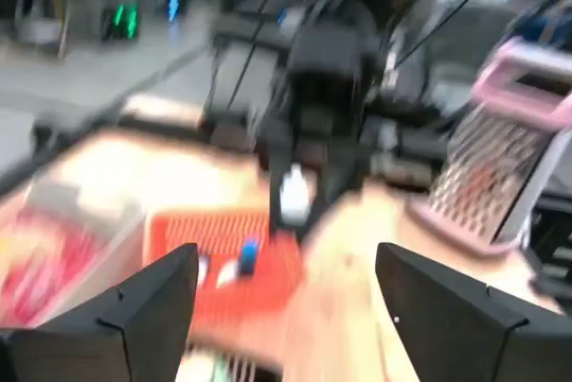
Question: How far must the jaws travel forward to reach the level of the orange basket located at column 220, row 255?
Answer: 26.8 centimeters

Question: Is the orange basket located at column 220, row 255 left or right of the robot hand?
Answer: left

